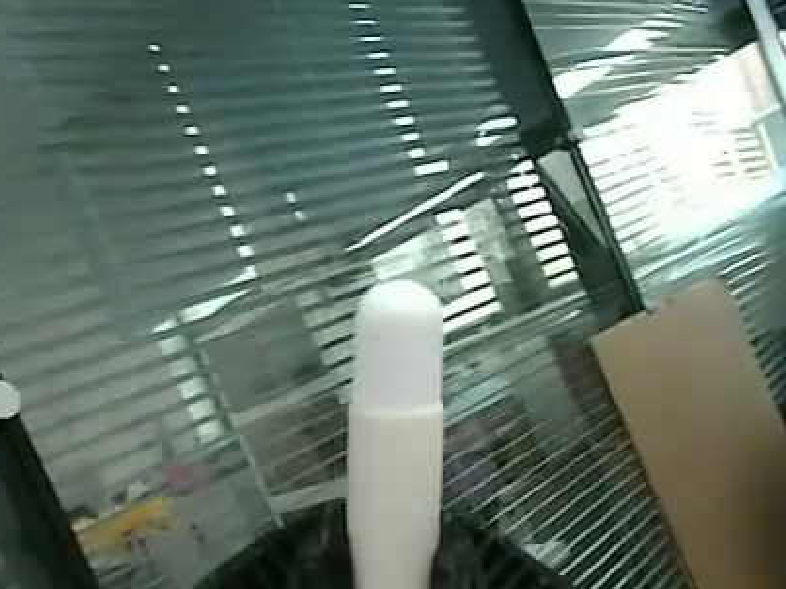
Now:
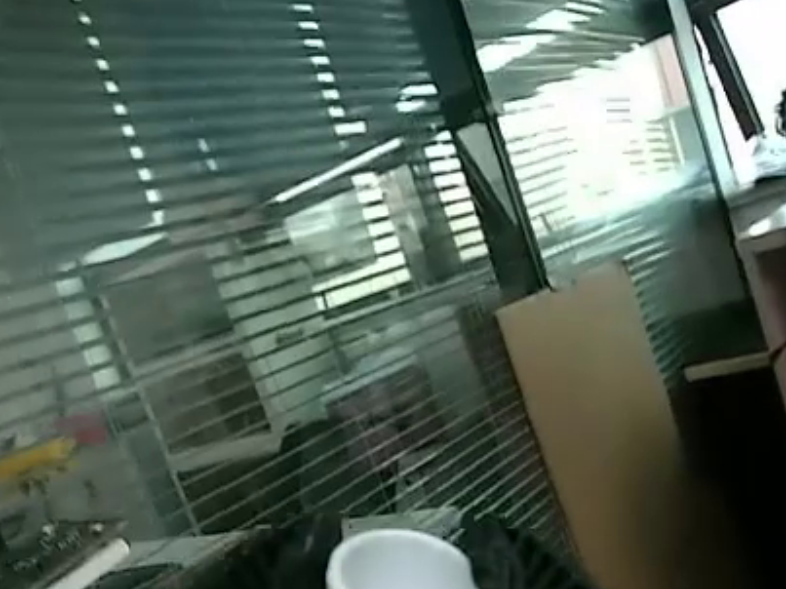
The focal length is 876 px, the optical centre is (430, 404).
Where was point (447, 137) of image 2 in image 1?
[529, 167]
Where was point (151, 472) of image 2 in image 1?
[256, 520]
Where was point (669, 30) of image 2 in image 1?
[754, 37]
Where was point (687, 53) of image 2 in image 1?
[774, 59]
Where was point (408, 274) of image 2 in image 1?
[498, 306]
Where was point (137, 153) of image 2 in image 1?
[228, 210]
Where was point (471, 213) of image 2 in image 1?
[558, 241]
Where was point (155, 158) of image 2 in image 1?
[245, 214]
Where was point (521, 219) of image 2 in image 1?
[610, 241]
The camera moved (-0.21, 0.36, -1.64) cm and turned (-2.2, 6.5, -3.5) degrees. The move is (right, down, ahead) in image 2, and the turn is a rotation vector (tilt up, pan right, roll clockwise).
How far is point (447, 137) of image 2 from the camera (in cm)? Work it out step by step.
Match in image 1: (529, 167)
Lens distortion: small
Corrected for the turn = (529, 167) rotated by (2.2, -6.5, 3.5) degrees = (445, 136)
Shift in x = 445 - 447 = -2 px, too small to triangulate
Depth ≈ 133.0 cm
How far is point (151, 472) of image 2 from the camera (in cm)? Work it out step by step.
Match in image 1: (256, 520)
Lens distortion: small
Corrected for the turn = (256, 520) rotated by (2.2, -6.5, 3.5) degrees = (145, 475)
Shift in x = 145 - 151 = -6 px, too small to triangulate
Depth ≈ 86.3 cm
